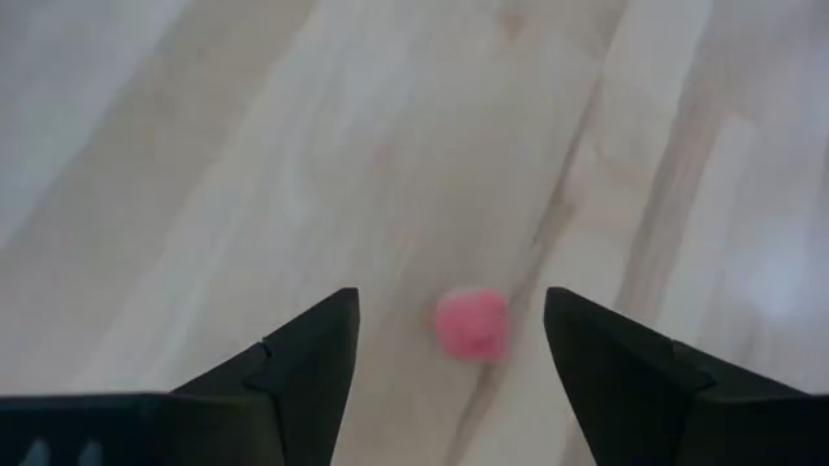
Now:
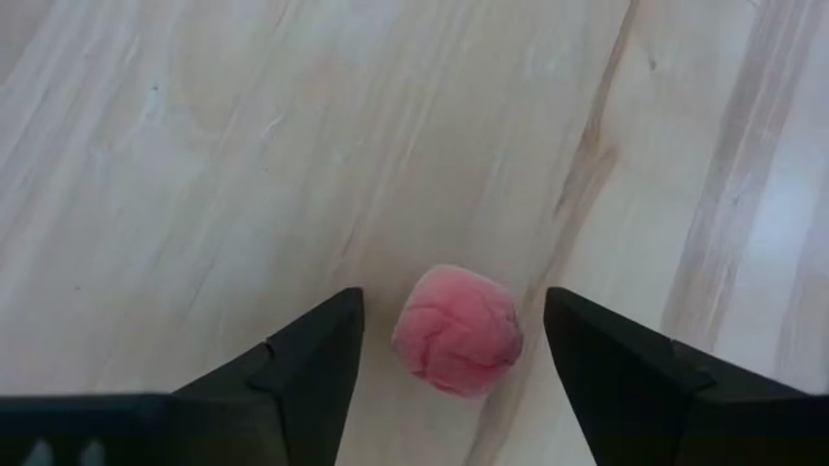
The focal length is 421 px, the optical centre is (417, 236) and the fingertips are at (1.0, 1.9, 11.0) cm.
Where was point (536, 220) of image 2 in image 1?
[518, 250]
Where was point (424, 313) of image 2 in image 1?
[447, 315]
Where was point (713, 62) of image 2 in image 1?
[641, 150]
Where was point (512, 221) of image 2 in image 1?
[502, 251]
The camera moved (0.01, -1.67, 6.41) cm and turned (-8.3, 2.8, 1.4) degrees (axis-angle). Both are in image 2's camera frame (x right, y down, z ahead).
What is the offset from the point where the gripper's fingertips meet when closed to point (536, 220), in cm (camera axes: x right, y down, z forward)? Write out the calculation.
Same point in image 1: (518, 250)
Lens distortion: small
Without the rotation = (518, 250) rotated by (8.3, -2.8, -1.4) degrees = (497, 187)
Parallax in x = 497 - 536 = -39 px
Pixels from centre = 497 - 417 = 80 px
Depth = (focal length * move right - pixels from centre * move ahead) / parallax = (421 * 0.01 - 80 * 6.41) / (-39) = (4.21 - 512.8) / (-39) = -508.59 / (-39) = 13.0 cm
Right of the camera = (x - centre x) * depth / focal length = (536 - 417) * 13.0 / 421 = 3.7 cm
Down from the camera = (y - centre y) * depth / focal length = (220 - 236) * 13.0 / 421 = -0.5 cm
Offset = (right, down, depth) - fingertips = (3.7, -0.5, 13.0) - (1.0, 1.9, 11.0) = (2.7, -2.4, 2.0) cm
If I closed now, would that point be between the fingertips? no
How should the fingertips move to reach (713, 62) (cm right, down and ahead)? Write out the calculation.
Same point in image 1: (641, 150)
Lens distortion: small
Without the rotation = (641, 150) rotated by (8.3, -2.8, -1.4) degrees = (621, 82)
Parallax in x = 621 - 713 = -92 px
Pixels from centre = 621 - 417 = 204 px
Depth = (focal length * move right - pixels from centre * move ahead) / parallax = (421 * 0.01 - 204 * 6.41) / (-92) = (4.21 - 1307.64) / (-92) = -1303.43 / (-92) = 14.2 cm
Right of the camera ≈ 10.1 cm
Down from the camera ≈ -6.0 cm
Offset = (right, down, depth) - fingertips = (10.1, -6.0, 14.2) - (1.0, 1.9, 11.0) = (9.1, -7.9, 3.2) cm
If I closed now, would that point be between the fingertips? no
